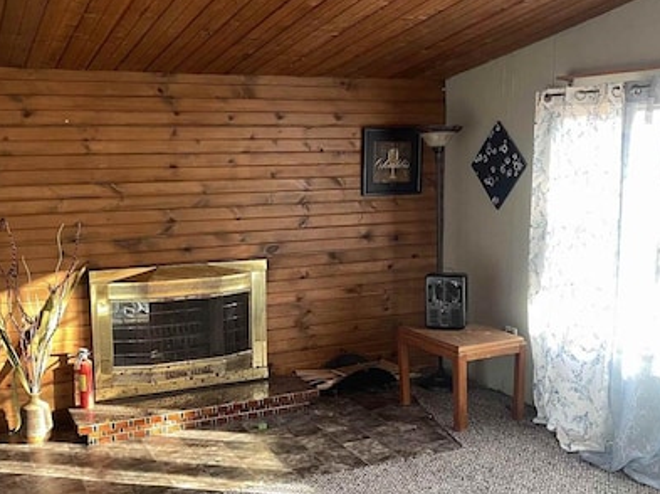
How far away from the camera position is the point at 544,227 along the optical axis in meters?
4.64

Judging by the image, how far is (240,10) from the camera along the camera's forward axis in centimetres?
388

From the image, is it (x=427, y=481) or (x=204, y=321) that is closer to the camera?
(x=427, y=481)

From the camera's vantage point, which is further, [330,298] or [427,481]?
[330,298]

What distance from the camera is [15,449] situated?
4.35m

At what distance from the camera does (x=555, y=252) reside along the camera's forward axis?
453cm

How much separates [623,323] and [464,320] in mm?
1010

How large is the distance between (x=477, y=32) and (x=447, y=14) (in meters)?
0.41

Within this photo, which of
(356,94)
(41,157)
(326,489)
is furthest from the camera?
(356,94)

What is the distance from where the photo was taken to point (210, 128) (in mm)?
4989

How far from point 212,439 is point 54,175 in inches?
67.5

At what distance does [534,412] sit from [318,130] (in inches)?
87.2

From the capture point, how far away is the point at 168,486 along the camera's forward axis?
389 cm

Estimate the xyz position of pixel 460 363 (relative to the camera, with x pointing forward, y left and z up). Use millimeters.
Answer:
(4538, -722, -644)

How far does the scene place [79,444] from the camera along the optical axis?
4426 mm

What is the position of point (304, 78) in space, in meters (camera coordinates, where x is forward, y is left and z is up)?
(5.24, 0.16, 1.07)

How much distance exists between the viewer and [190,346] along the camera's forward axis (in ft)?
16.4

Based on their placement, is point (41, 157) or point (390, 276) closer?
point (41, 157)

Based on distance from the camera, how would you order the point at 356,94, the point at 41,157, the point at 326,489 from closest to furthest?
the point at 326,489
the point at 41,157
the point at 356,94

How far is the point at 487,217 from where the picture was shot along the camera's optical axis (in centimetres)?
537

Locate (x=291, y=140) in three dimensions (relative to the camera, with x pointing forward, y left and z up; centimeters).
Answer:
(526, 25, 68)

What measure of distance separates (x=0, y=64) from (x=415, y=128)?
266cm

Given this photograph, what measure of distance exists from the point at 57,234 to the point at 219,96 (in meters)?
1.26
